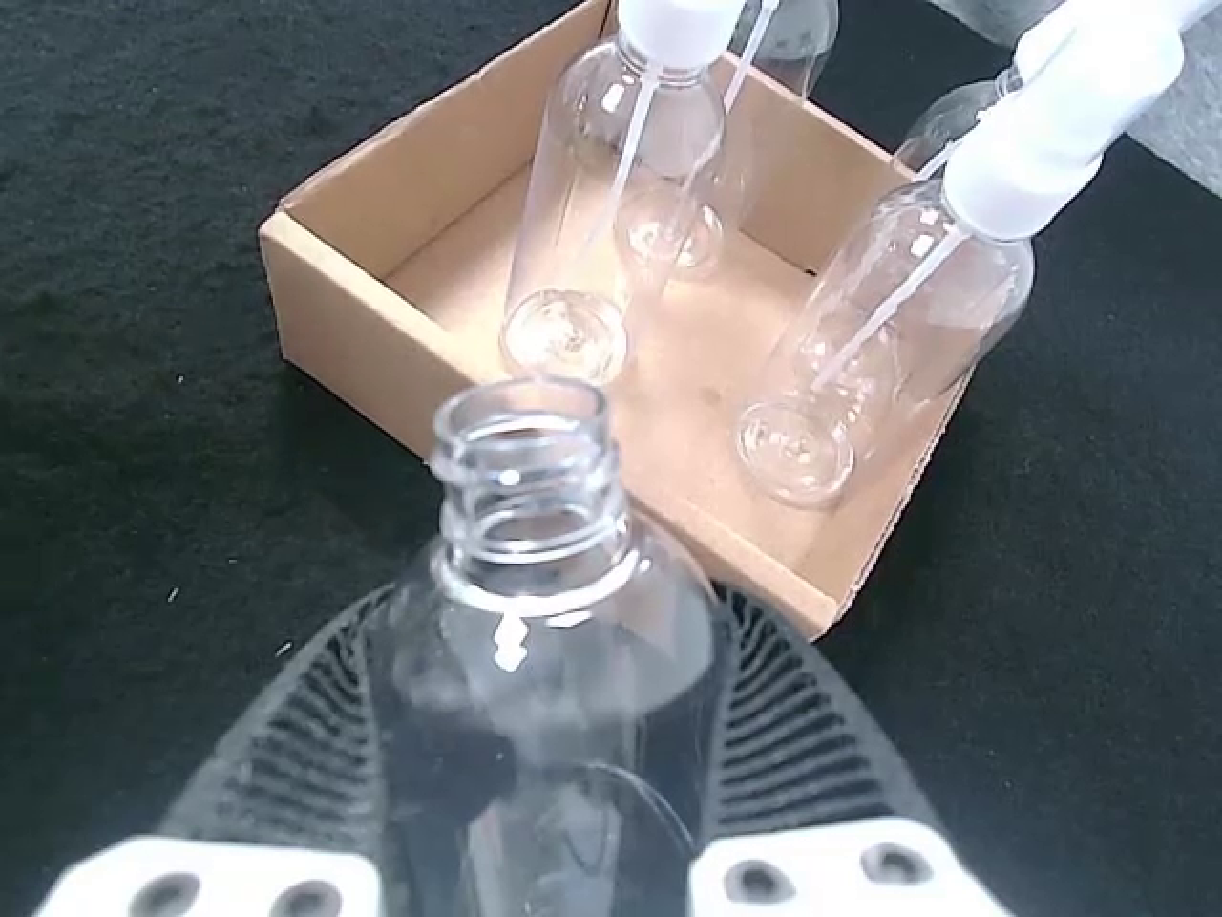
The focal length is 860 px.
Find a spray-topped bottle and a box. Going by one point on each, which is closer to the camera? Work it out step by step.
Spray-topped bottle: pixel (634, 119), depth: about 17.5 cm
Box: pixel (388, 253), depth: about 24.6 cm
Comparison: 17.5 < 24.6
Answer: spray-topped bottle
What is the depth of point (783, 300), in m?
0.284
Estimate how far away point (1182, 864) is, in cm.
22.2
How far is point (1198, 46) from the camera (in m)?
0.375
